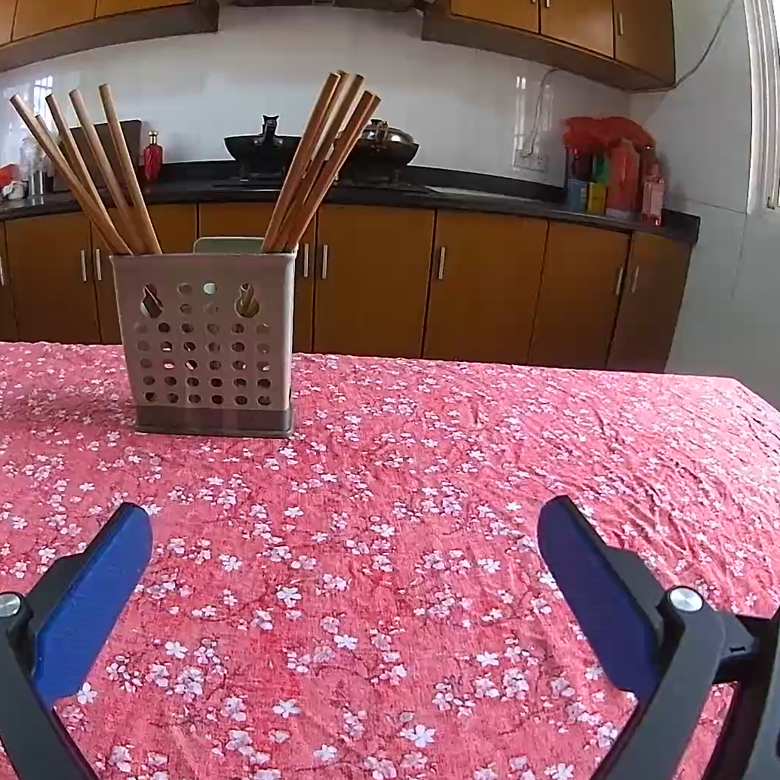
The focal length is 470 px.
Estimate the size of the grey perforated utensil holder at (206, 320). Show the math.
Actual size ≈ 15.5 cm
Edges: (200, 433), (204, 238)
Apparent size = √((204 - 200)² + (433 - 238)²) = 195 px
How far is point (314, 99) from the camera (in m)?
1.738
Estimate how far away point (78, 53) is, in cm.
151.3
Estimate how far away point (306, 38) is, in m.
1.619
